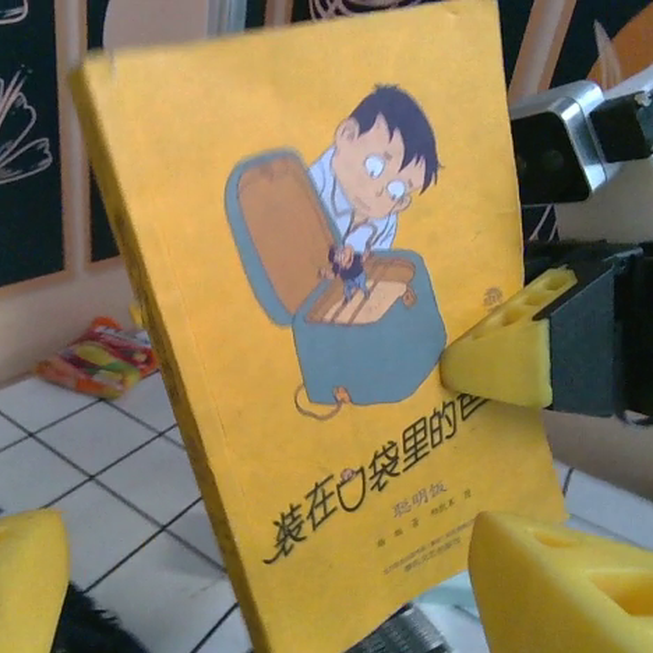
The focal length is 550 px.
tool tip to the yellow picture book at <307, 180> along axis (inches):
4.3
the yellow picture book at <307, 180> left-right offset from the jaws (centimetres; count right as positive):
1.3
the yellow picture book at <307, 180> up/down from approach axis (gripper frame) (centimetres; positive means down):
-4.0
